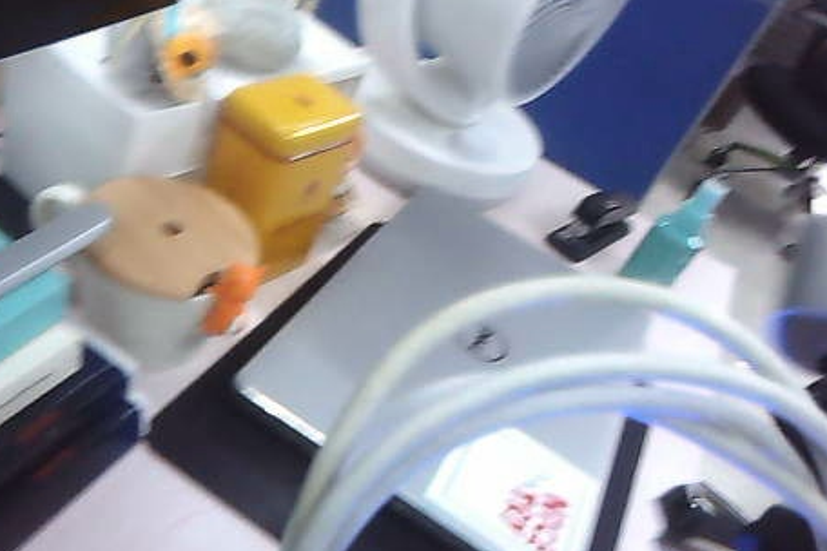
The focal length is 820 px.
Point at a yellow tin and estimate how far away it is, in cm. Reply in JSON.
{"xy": [283, 145], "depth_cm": 50.3}
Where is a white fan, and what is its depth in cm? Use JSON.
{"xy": [515, 0], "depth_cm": 61.7}
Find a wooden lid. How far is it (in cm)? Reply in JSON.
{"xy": [162, 274], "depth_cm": 44.6}
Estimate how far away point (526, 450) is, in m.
0.521
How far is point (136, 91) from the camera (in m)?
0.490
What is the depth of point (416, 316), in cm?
58.7
